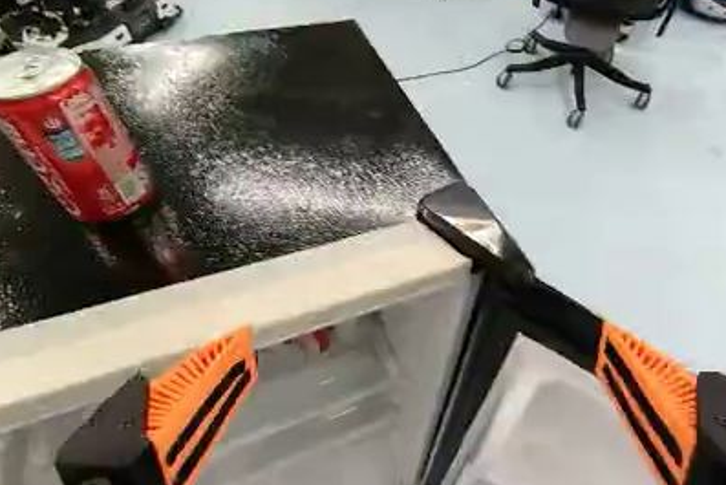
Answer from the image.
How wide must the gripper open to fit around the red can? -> 5.8 cm
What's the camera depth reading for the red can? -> 24.0 cm
